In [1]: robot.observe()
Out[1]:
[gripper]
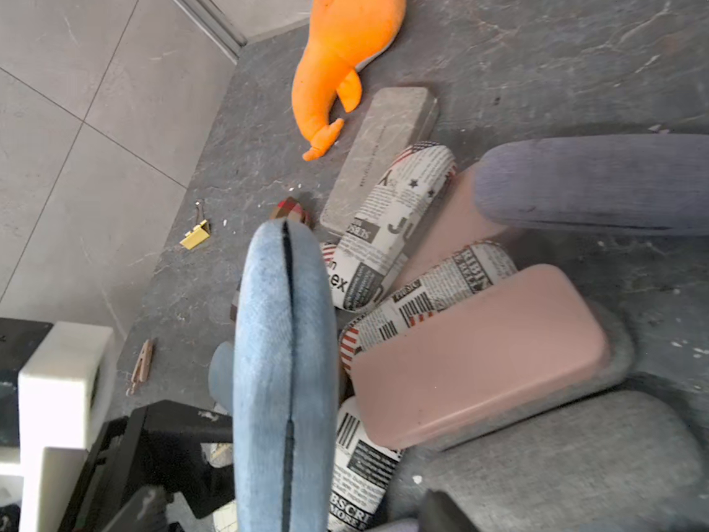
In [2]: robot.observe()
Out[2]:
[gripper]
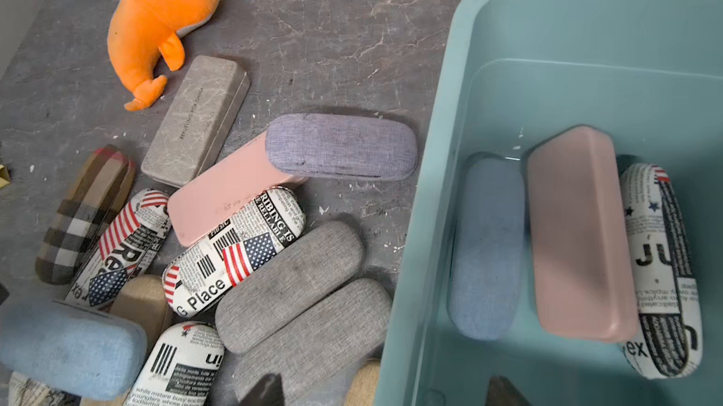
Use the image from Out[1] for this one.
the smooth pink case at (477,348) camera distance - 279 millimeters
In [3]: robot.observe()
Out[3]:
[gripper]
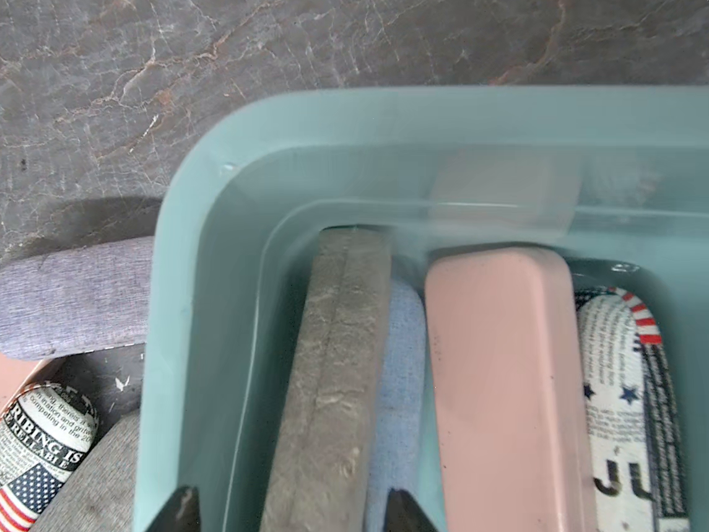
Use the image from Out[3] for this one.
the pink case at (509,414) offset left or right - right by 100 millimeters
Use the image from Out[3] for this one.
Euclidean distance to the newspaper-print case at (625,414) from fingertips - 169 millimeters
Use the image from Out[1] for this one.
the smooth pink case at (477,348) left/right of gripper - right
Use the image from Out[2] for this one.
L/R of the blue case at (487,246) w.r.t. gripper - right
